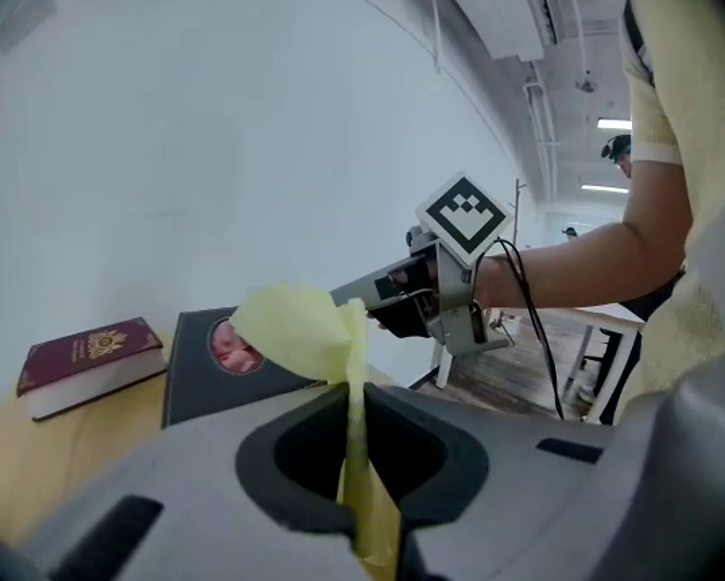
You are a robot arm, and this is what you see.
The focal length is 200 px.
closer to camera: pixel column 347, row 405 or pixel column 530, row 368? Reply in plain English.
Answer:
Comparing how far pixel column 347, row 405 and pixel column 530, row 368 are from the camera, the nearer is pixel column 347, row 405.
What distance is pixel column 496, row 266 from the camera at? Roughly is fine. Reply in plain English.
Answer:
The depth at pixel column 496, row 266 is 19 cm.
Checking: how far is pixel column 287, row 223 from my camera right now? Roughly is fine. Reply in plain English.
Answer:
Pixel column 287, row 223 sits 52 cm from the camera.
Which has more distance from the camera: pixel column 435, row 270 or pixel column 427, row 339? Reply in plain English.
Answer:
Seen from the camera, of pixel column 427, row 339 and pixel column 435, row 270 the further one is pixel column 427, row 339.
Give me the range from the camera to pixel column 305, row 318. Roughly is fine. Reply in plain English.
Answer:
From the lens, pixel column 305, row 318 is about 10 cm away.
